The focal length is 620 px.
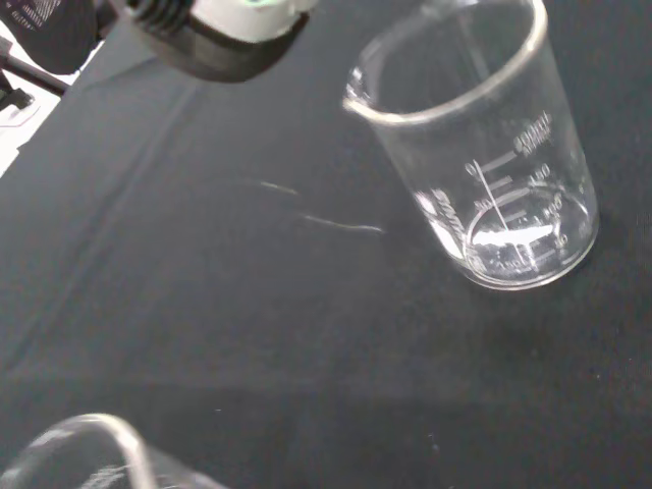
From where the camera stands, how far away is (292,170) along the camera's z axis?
405 mm

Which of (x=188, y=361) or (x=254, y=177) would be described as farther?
(x=254, y=177)

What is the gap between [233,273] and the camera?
1.217ft

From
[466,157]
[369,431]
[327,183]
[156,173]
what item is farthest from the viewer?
[156,173]

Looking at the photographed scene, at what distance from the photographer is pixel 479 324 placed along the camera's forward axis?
0.263 metres

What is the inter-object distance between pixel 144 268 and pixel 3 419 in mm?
128

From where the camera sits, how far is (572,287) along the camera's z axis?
25.2 cm

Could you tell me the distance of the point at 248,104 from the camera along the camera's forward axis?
1.620ft

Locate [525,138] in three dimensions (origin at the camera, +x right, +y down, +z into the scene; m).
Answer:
(0.068, -0.037, 0.218)

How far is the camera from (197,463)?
29.8 cm

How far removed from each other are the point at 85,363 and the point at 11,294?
15.0 centimetres

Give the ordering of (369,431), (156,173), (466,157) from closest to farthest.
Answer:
(466,157)
(369,431)
(156,173)

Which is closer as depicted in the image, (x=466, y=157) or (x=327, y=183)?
(x=466, y=157)

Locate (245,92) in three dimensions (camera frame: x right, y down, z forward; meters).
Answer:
(-0.069, -0.126, 0.511)

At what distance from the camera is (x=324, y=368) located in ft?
0.958

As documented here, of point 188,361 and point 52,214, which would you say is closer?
point 188,361

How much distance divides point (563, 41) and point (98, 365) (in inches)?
13.03

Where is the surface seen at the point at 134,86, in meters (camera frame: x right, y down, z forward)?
(-0.200, -0.165, 0.647)

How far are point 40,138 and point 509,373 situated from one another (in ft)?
2.045

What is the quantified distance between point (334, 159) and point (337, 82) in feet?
0.274

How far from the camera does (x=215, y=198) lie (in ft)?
1.419

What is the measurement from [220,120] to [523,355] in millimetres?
336

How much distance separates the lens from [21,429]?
15.11 inches
